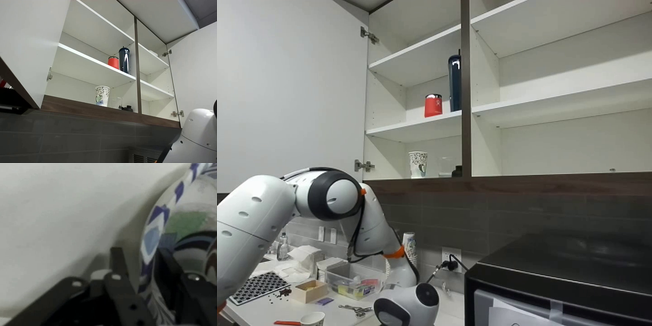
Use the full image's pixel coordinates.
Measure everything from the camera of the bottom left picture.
[request] Give the depth of the plate seen at (207, 190) relative to the camera. In cm, please. Digits only.
[reply] 22
[request] What distance is point (39, 257) from the camera at, in cm? Digits only.
[reply] 16
[request] Can you tell me whether point (187, 300) or point (120, 248) is closer to the camera?
[reply] point (187, 300)
